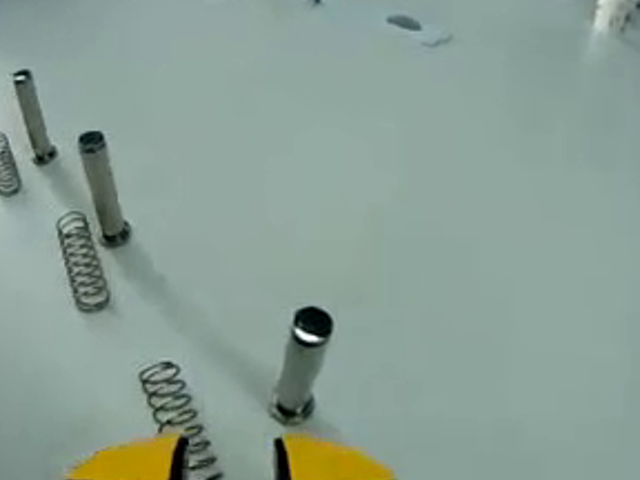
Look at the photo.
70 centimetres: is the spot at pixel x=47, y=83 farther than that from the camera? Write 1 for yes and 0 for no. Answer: 0
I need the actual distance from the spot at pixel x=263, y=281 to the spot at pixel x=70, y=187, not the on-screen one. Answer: 12.2 centimetres.
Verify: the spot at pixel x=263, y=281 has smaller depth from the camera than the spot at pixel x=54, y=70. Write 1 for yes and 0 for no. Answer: 1
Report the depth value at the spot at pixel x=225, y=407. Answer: 16.2 centimetres.
